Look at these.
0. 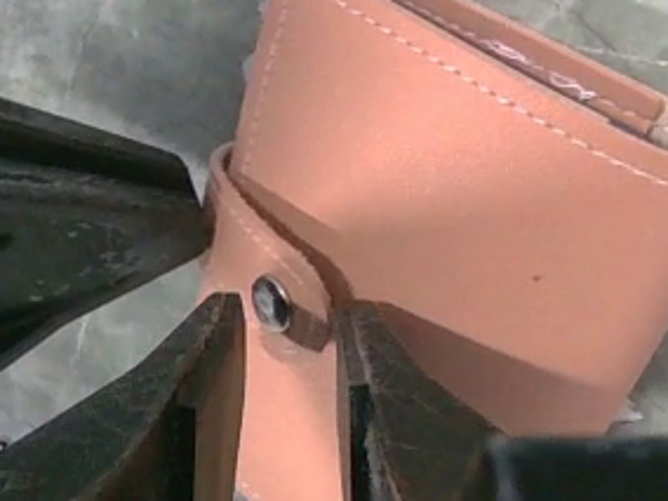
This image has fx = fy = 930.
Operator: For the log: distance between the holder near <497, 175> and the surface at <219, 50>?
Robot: 7.3 centimeters
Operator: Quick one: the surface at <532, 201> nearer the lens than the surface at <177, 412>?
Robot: no
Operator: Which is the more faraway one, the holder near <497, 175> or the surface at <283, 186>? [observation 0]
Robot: the surface at <283, 186>
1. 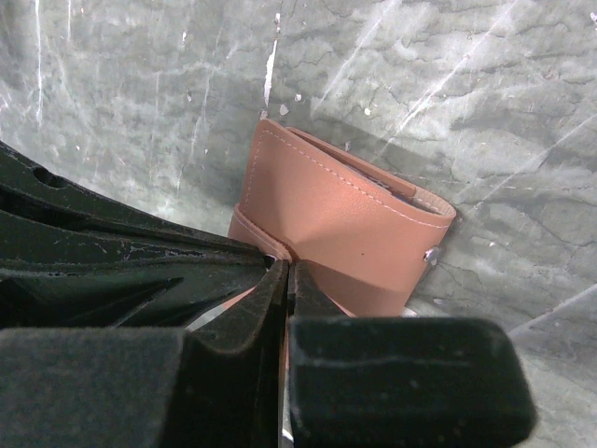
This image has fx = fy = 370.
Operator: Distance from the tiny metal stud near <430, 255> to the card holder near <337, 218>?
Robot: 3.4 centimeters
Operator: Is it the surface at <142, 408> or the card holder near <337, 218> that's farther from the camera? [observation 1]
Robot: the card holder near <337, 218>
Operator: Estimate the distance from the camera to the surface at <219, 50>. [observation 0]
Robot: 17.8 centimeters
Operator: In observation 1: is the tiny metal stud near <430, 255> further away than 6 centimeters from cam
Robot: yes
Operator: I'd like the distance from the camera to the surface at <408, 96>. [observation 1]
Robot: 11.8 centimeters
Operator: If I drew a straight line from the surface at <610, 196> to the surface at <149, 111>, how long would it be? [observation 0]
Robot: 10.9 centimeters
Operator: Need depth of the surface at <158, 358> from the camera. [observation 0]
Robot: 11.6 centimeters
